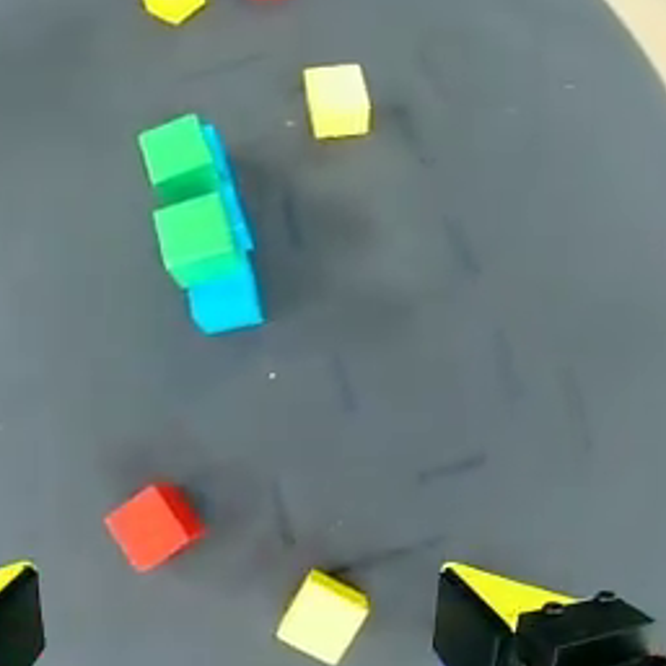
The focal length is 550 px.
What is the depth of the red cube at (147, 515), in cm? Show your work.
Actual span: about 3.2 cm
Edge pixels: (134, 495), (173, 553)
Apparent span = sqrt((173 - 134)^2 + (553 - 495)^2) = 70 px
Depth = focal length * actual span / apparent span = 550 * 3.2 / 70 = 25.1 cm
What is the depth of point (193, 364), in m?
0.279
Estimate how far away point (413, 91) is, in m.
0.290
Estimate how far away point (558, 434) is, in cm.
25.0
